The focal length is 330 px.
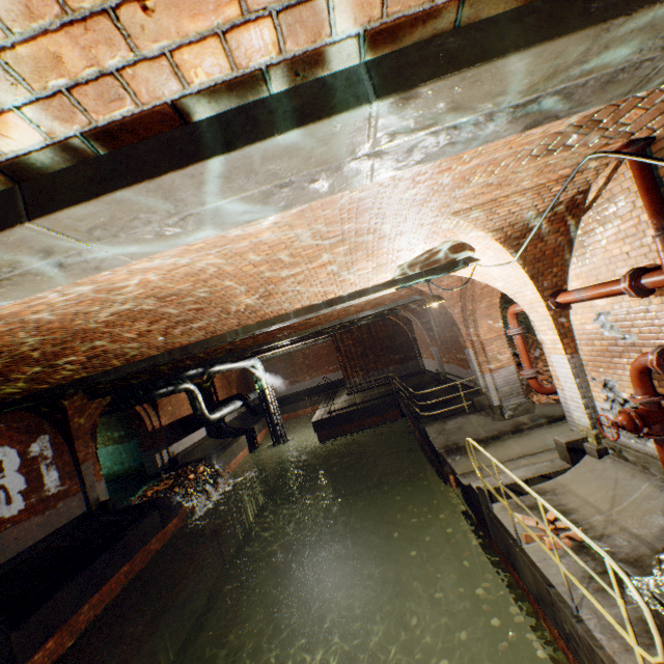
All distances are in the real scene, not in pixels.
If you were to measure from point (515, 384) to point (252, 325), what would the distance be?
8.19 metres

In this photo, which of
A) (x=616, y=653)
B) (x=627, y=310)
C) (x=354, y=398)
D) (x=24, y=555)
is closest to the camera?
(x=616, y=653)

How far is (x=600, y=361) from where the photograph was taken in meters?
5.34

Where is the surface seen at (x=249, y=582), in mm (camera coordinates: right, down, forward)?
(-3468, 10536, 13961)

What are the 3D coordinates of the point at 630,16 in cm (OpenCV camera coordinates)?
(94, -99, 104)

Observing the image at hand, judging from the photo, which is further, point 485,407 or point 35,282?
point 485,407

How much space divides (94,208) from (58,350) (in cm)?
498

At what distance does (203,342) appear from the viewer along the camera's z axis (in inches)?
246

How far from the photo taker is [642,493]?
4.69 metres

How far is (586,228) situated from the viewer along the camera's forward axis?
4.79 meters

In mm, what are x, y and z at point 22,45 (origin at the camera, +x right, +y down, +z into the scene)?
(-767, -710, 822)

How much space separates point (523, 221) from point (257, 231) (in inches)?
159

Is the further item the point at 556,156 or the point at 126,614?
the point at 126,614

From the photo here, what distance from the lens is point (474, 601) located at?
31.1 ft

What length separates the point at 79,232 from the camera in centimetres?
130

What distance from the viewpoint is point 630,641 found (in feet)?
8.93

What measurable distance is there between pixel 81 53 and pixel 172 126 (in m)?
0.28

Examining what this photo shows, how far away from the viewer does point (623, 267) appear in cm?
439

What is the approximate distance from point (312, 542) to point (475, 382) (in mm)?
11439

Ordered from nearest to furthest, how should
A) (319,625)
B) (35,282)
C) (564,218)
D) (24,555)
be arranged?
(35,282)
(564,218)
(24,555)
(319,625)

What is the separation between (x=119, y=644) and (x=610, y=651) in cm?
1136

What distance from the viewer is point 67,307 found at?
3361mm

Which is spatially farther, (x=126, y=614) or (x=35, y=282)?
(x=126, y=614)
